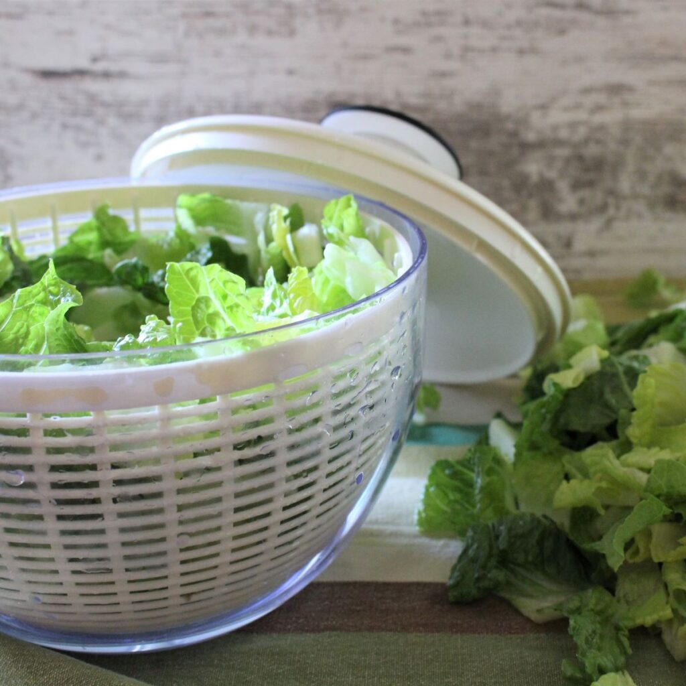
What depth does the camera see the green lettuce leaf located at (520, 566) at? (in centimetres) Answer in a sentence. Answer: The green lettuce leaf located at (520, 566) is at a depth of 58.7 centimetres.
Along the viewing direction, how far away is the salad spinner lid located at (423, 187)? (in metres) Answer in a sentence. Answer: The camera is separated from the salad spinner lid located at (423, 187) by 0.622 metres.
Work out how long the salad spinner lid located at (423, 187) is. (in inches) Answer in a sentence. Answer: The estimate for the length of the salad spinner lid located at (423, 187) is 9.4 inches.
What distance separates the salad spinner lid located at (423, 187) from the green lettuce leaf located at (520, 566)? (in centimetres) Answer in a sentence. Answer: A string stretched from the salad spinner lid located at (423, 187) to the green lettuce leaf located at (520, 566) would measure 20.2 centimetres.
